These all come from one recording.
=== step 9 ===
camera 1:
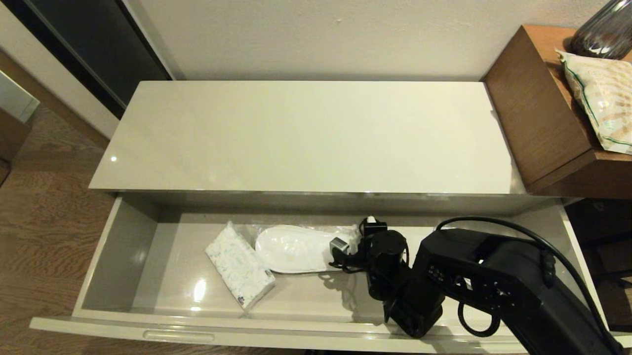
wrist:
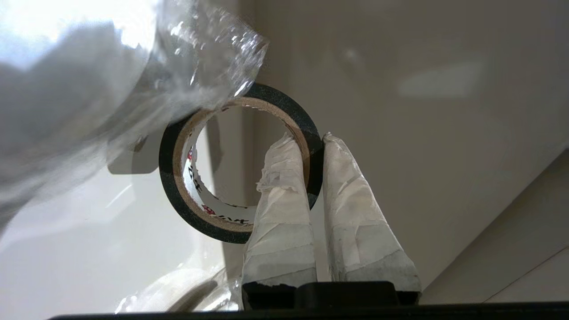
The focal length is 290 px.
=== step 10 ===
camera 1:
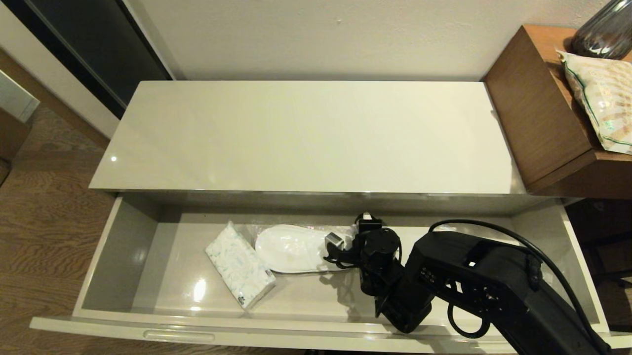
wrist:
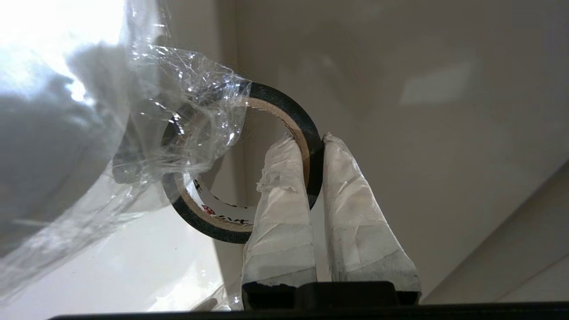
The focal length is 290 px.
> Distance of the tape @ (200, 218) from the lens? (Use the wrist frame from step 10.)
12.9 centimeters
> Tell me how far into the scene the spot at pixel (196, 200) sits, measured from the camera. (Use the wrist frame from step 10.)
12.8 centimeters
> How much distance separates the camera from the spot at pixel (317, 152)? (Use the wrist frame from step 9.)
12.6 centimeters
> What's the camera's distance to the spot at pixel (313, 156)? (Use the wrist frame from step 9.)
12.6 centimeters
